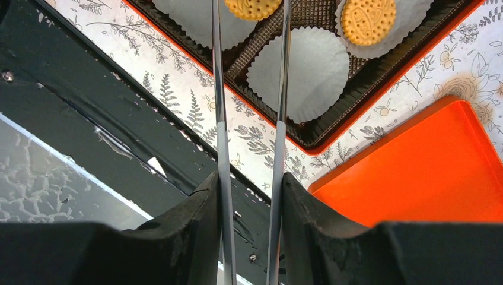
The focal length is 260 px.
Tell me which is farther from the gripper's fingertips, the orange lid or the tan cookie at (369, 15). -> The orange lid
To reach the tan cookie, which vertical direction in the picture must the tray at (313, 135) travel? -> Up
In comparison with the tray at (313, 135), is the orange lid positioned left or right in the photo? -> Right
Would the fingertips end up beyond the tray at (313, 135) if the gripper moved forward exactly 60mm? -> No
